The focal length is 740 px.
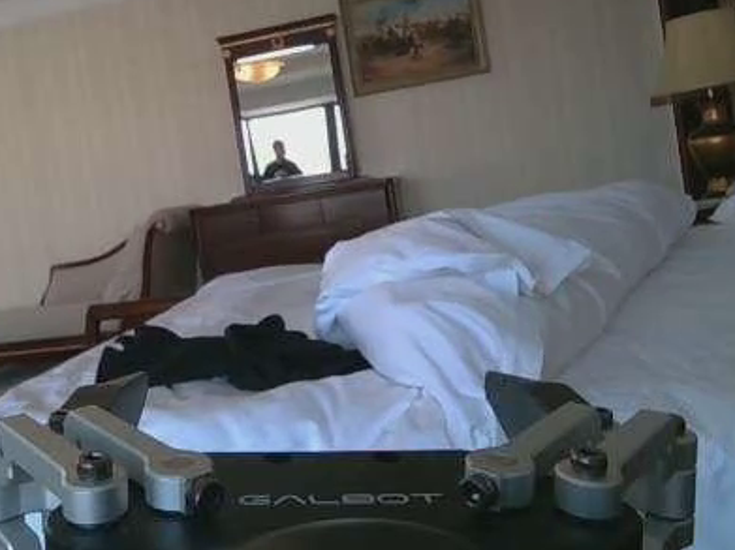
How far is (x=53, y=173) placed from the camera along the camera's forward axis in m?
4.63

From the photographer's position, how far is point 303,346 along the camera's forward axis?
3.772 ft

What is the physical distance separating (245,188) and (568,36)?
205.6 cm

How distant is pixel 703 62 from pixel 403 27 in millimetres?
1877

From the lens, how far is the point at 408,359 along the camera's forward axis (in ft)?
3.17

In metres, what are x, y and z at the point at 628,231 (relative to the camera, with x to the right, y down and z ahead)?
(0.550, -0.096, 1.648)

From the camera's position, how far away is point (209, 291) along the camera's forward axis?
2238mm

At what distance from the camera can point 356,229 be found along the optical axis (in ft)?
13.13

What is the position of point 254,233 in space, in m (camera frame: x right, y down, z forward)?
(-0.628, -0.231, 4.072)

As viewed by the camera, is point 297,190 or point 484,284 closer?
point 484,284

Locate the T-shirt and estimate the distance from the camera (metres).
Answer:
[234,355], 1.153 metres

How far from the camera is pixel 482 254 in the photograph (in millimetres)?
1076

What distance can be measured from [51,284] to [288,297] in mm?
3292

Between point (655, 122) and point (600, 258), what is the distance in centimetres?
311.2

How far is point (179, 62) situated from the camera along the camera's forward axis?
4450mm

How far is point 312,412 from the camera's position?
0.93 m

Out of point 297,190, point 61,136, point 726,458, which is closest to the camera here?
point 726,458
